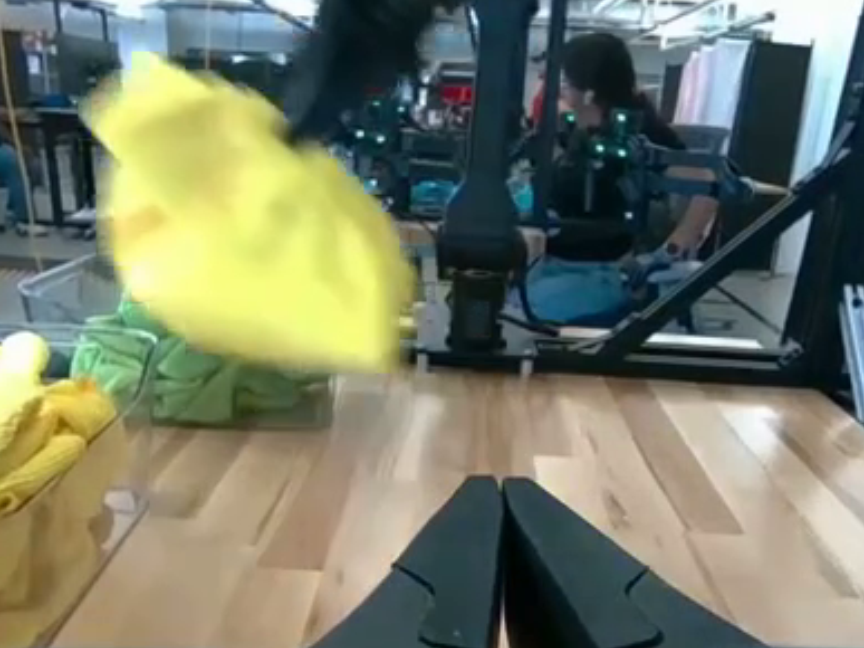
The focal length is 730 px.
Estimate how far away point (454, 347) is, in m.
0.764
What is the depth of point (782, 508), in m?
0.513
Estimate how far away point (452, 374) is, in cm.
74.7
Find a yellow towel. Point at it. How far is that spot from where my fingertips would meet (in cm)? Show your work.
Where the fingertips would meet: pixel (507, 515), depth ≈ 11.0 cm
Yellow towel: pixel (253, 240), depth ≈ 36.5 cm
Forward = object depth - fingertip depth = 36.5 - 11.0 = 25.5 cm
Right of the fingertips ≈ -10.4 cm
Down from the fingertips ≈ -9.4 cm
Straight-line distance = √(forward² + right² + down²) = √(25.5² + (-10.4)² + (-9.4)²) = 29.1 cm
